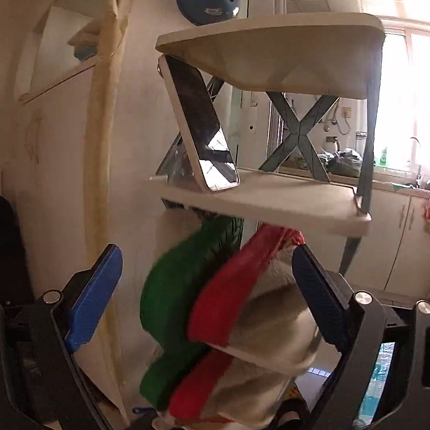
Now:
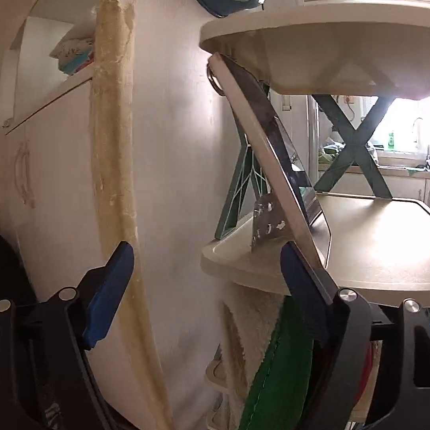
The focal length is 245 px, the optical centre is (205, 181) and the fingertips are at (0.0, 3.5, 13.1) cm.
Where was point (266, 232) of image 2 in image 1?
[181, 173]
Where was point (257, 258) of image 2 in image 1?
[175, 183]
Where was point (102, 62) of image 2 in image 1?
[102, 55]
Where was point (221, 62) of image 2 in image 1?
[164, 59]
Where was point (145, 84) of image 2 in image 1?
[130, 74]
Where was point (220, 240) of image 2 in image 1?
[158, 176]
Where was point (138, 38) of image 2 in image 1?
[129, 40]
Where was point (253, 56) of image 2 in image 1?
[207, 58]
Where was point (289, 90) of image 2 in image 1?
[247, 87]
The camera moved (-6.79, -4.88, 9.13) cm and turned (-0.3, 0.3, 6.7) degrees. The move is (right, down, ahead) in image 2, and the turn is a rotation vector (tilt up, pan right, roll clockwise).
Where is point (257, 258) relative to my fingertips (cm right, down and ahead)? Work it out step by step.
Same point in image 1: (175, 183)
Lens distortion: small
Corrected for the turn = (175, 183) rotated by (0.3, -0.3, -6.7) degrees = (174, 185)
Disparity in x = 174 - 257 = -83 px
Pixels from centre = 174 - 205 = -31 px
Depth = (focal length · move right - pixels from centre · move ahead) / disparity = (245 · (-6.79) - (-31) · 9.13) / (-83) = (-1663.55 - (-283.03)) / (-83) = -1380.52 / (-83) = 16.6 cm
Right of the camera ≈ 3.8 cm
Down from the camera ≈ 5.5 cm
Offset = (right, down, depth) - fingertips = (3.8, 5.5, 16.6) - (0.0, 3.5, 13.1) = (3.8, 2.0, 3.5) cm
Between the fingers? no
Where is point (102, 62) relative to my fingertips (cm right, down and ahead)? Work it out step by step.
Same point in image 1: (102, 55)
Lens distortion: too large to triangulate
Depth by eye ≈ 17.6 cm
Right of the camera ≈ -8.7 cm
Down from the camera ≈ -10.1 cm
Offset = (right, down, depth) - fingertips = (-8.7, -10.1, 17.6) - (0.0, 3.5, 13.1) = (-8.7, -13.6, 4.5) cm
Between the fingers? no
